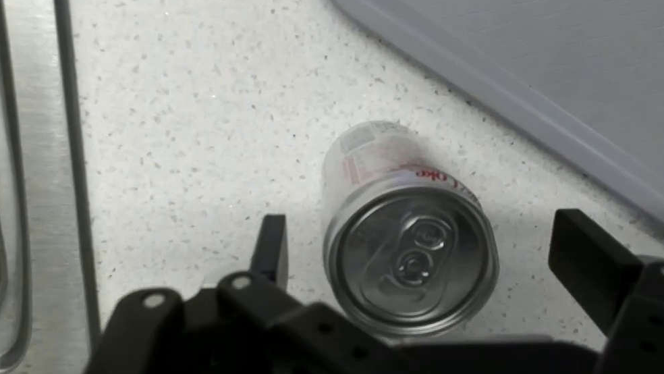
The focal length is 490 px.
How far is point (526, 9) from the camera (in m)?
0.24
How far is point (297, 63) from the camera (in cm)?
24.0
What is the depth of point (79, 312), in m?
0.27
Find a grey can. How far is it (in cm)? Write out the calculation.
Position in the image: (407, 239)
Endpoints: (324, 230), (490, 226)
Span in pixels = sqrt((490 - 324)^2 + (230 - 226)^2) = 166 px
Actual span ≈ 5.3 cm
Depth = focal length * actual span / span in pixels = 490 * 5.3 / 166 = 15.6 cm
